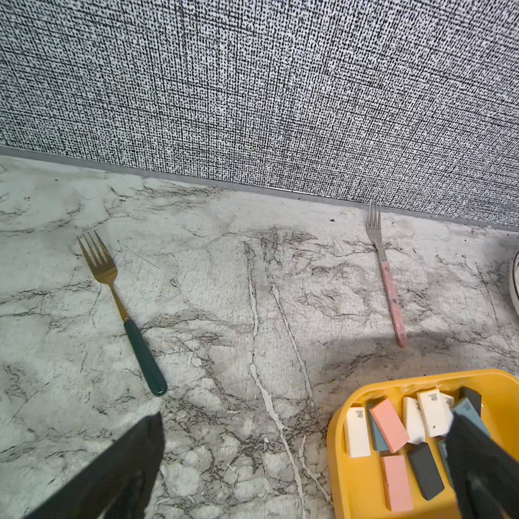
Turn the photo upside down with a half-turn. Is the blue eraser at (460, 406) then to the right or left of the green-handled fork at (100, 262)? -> left
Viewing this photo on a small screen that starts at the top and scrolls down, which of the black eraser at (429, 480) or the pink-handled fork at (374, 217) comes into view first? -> the pink-handled fork
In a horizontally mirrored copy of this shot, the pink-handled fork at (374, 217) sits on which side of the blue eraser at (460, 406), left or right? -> right
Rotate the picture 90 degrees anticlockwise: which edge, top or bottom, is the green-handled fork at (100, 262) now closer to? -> bottom
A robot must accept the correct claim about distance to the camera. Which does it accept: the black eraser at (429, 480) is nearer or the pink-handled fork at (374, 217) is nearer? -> the black eraser is nearer
